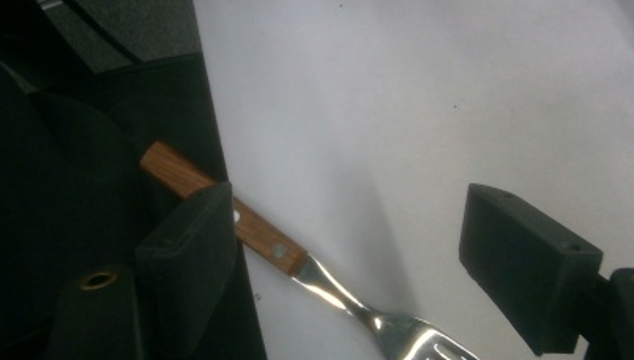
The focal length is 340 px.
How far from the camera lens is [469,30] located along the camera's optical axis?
0.590 feet

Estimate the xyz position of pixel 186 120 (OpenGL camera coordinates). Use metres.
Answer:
(-0.088, 0.040, -0.232)

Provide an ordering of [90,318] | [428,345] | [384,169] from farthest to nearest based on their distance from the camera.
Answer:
[384,169] → [428,345] → [90,318]

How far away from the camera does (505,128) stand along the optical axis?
16.4 centimetres

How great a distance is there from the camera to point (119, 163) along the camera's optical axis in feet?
0.67

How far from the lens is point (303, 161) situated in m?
0.17

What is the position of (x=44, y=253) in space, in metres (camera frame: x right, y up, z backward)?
(-0.136, -0.037, -0.170)

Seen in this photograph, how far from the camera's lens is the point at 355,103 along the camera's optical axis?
0.575ft

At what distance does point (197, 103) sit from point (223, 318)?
15.3 cm

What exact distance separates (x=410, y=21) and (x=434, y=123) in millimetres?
61

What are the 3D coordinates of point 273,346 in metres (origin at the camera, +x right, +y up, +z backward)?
(-0.019, -0.073, -0.149)

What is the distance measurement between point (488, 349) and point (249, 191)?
12.5 centimetres

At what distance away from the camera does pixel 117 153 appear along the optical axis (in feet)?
0.68

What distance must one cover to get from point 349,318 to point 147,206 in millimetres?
132

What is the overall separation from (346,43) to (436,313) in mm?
141

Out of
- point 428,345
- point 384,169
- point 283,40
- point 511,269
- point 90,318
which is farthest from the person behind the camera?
point 283,40

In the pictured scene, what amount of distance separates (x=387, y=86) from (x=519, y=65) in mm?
67

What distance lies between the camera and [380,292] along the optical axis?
0.15 metres

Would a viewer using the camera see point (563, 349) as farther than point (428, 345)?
No

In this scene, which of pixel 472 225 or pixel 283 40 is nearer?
pixel 472 225

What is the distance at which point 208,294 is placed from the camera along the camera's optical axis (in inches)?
3.10

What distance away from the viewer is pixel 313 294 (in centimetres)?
15.3

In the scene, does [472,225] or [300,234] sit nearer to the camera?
[472,225]
